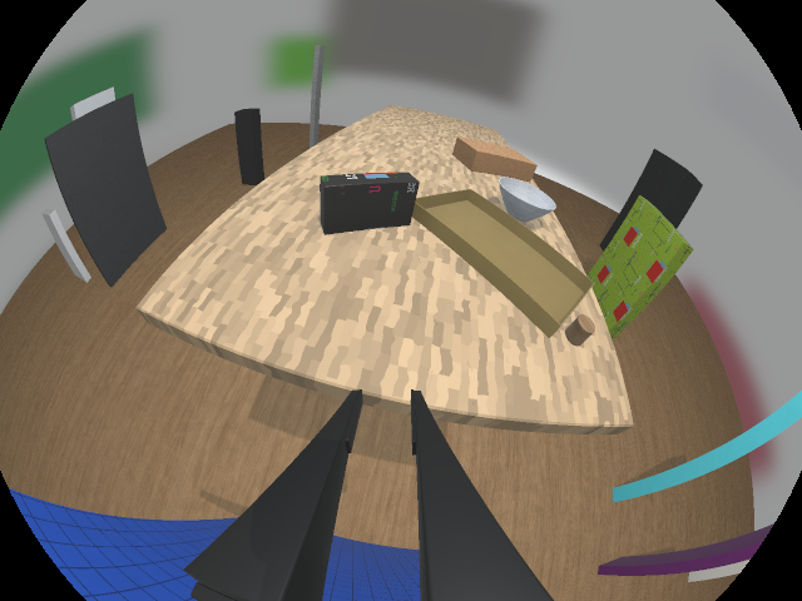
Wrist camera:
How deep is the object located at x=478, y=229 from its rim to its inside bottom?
0.9 inches.
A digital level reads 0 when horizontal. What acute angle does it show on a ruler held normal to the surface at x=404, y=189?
1 degree.
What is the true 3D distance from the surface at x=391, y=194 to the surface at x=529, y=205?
9.3 inches.
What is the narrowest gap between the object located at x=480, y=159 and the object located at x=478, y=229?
7.2 inches.
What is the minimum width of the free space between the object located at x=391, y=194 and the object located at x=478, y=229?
0.4 inches.
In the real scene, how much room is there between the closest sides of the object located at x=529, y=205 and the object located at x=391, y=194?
7.0 inches.
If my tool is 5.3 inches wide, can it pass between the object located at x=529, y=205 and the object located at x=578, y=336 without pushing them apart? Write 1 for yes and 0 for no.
1
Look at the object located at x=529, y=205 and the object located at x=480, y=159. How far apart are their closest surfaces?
5.5 inches.
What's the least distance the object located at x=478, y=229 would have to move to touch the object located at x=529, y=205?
1.1 inches.
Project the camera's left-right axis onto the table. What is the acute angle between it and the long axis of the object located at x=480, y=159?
15 degrees.
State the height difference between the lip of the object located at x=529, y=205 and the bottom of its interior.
1.9 inches.
